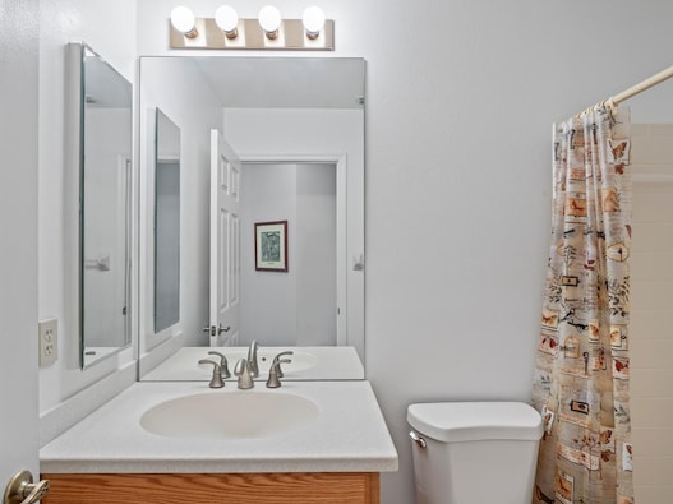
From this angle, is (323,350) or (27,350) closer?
(27,350)

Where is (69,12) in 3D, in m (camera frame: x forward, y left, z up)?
(1.25, 0.69, 0.62)

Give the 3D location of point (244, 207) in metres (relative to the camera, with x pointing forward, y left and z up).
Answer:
(1.69, 0.32, 0.16)

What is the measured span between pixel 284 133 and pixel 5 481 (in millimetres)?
1270

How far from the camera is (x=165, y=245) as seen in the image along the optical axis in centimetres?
170

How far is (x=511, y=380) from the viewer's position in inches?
69.0

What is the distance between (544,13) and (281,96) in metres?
0.98

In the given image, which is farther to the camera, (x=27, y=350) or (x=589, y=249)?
(x=589, y=249)

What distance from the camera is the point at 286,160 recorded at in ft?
5.54

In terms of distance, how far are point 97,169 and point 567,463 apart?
1668 mm

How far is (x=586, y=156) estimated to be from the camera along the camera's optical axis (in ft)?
5.07

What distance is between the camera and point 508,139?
5.72ft

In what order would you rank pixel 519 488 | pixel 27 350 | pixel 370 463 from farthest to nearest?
pixel 519 488 > pixel 370 463 > pixel 27 350

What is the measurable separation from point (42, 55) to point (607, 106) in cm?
154

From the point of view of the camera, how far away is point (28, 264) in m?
0.81

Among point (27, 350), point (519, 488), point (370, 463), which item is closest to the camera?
point (27, 350)

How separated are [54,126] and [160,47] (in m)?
0.66

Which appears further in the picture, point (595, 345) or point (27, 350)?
point (595, 345)

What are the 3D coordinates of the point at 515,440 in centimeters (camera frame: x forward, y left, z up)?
(150, -54, -57)

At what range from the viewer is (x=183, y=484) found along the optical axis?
3.64ft

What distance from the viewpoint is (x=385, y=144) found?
1.73 metres

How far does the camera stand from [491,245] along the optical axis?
5.72ft

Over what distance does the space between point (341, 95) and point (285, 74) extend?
208mm
